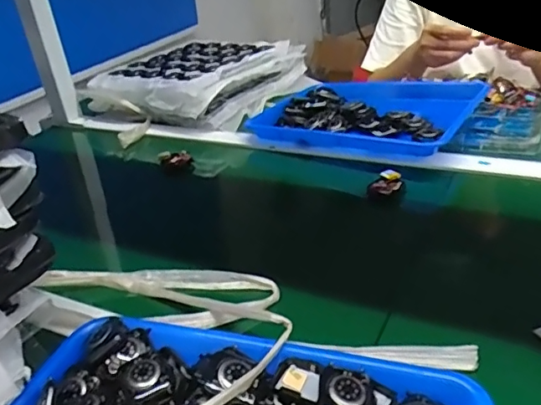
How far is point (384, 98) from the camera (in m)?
0.839
